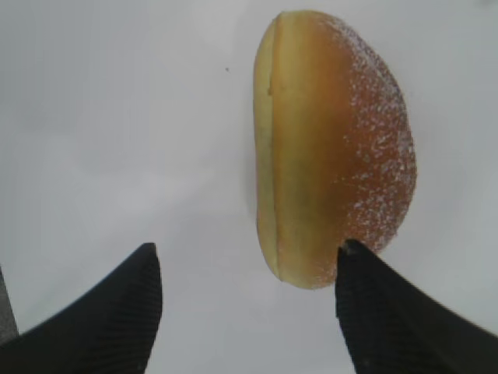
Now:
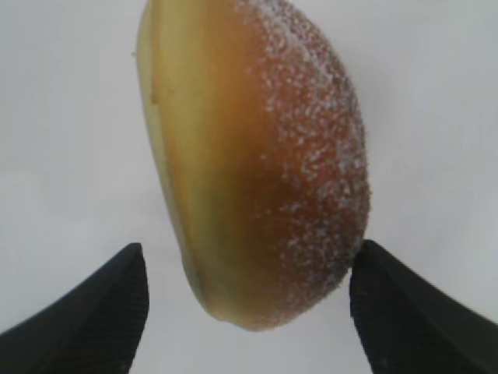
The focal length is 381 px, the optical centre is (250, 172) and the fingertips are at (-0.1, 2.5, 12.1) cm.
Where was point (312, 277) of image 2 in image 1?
[368, 236]
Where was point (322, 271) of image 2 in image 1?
[376, 232]
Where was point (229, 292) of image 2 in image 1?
[300, 247]
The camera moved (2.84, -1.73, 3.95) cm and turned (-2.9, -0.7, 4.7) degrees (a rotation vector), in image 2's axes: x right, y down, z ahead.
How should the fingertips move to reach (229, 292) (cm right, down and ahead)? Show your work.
Same point in image 1: (300, 247)
Lens distortion: small
Without the rotation = (300, 247) rotated by (2.9, 0.7, -4.7) degrees = (309, 223)
Disparity in x = 309 − 229 = 80 px
Pixels from centre = 309 − 250 = 59 px
Depth = (focal length × move right − pixels from centre × move ahead) / disparity = (381 × 2.84 − 59 × 3.95) / 80 = (1082.04 − 233.05) / 80 = 848.99 / 80 = 10.6 cm
Right of the camera = (x − centre x) × depth / focal length = (229 − 250) × 10.6 / 381 = -0.6 cm
Down from the camera = (y − centre y) × depth / focal length = (292 − 172) × 10.6 / 381 = 3.3 cm
From the fingertips = (right, down, depth) − fingertips = (-0.6, 3.3, 10.6) − (-0.1, 2.5, 12.1) = (-0.5, 0.8, -1.5) cm
Between the fingers? yes
